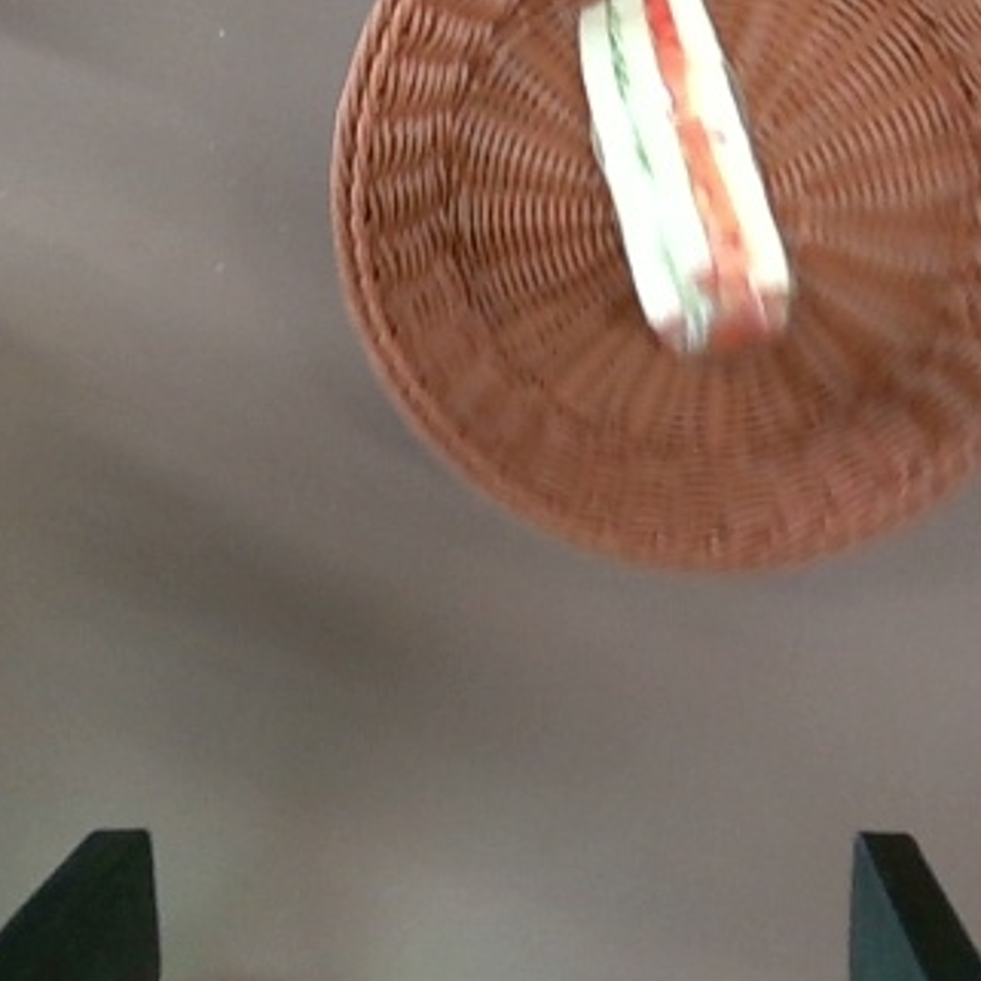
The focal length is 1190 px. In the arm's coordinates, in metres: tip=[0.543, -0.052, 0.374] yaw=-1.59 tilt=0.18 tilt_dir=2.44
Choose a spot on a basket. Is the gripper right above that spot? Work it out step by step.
Basket: at (903, 38)
Where the gripper would land: (664, 334)
Error right in the picture ≈ 0.093 m
Error up in the picture ≈ 0.120 m
Picture right, in the arm's axes = (cos(yaw), sin(yaw)) = (cos(-1.59), sin(-1.59)) = (-0.019, -1.000)
Picture up, in the arm's axes = (-sin(yaw), cos(yaw)) = (1.000, -0.019)
Move = error right × picture right + error up × picture up = 0.093 × (-0.019, -1.000) + 0.120 × (1.000, -0.019) = (0.118, -0.095) m
New position = tip + move = (0.543, -0.052) + (0.118, -0.095) = (0.661, -0.147) m
Length of the move = √(0.118² + (-0.095)²) = 0.151 m
Lined up (within 0.02 m)? 0.151 ≥ 0.02, so no
